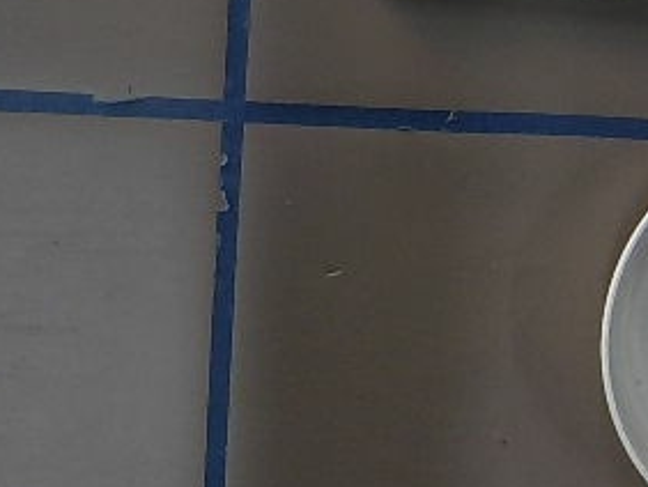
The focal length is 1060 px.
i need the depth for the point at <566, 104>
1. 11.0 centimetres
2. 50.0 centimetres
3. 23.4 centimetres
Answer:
2
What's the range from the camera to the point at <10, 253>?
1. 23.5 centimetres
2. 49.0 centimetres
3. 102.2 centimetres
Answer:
2
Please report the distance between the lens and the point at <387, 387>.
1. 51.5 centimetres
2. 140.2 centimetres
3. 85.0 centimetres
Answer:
1
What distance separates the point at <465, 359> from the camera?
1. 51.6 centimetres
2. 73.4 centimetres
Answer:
1
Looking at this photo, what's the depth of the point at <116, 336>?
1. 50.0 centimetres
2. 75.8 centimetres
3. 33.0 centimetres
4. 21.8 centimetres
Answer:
1
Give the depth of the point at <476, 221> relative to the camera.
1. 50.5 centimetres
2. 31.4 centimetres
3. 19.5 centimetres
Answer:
1
